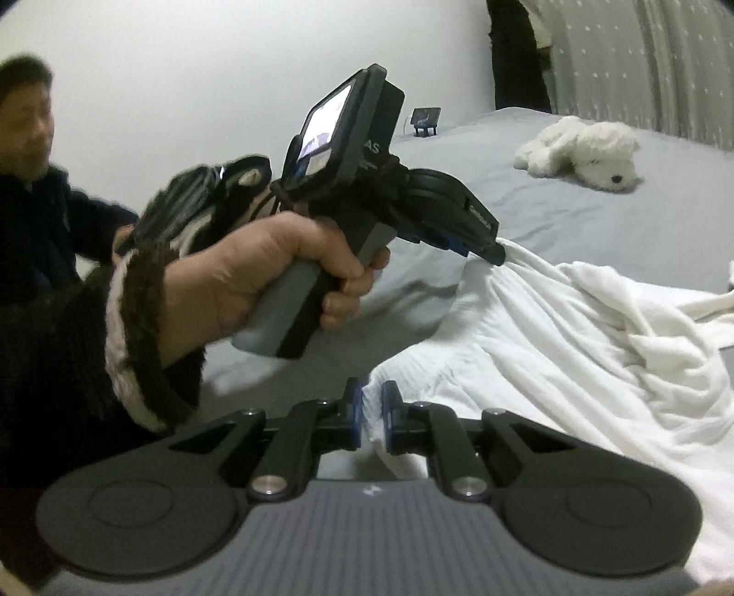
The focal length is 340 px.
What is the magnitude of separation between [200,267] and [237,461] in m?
0.146

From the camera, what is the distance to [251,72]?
3.979 ft

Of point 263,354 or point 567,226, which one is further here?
point 567,226

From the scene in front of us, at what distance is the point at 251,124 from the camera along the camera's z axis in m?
1.320

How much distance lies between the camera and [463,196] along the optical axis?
0.192 meters

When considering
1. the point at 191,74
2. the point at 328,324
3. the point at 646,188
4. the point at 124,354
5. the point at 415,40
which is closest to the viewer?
the point at 124,354

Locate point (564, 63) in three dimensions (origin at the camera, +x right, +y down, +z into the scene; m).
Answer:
(1.365, -1.693, 1.646)

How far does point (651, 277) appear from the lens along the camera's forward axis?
249 mm

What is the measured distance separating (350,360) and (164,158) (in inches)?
55.57

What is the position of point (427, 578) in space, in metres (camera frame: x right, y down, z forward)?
(0.008, 0.037, 0.034)

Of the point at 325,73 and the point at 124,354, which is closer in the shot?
the point at 124,354

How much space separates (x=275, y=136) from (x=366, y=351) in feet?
4.811

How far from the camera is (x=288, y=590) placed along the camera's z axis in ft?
0.104

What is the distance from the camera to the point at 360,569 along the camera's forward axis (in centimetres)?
3.6

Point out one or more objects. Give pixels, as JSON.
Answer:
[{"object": "rumpled white garment", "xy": [573, 348]}]

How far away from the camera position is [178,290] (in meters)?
0.176

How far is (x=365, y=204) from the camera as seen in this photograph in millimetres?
201

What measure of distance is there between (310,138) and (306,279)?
9.4 centimetres
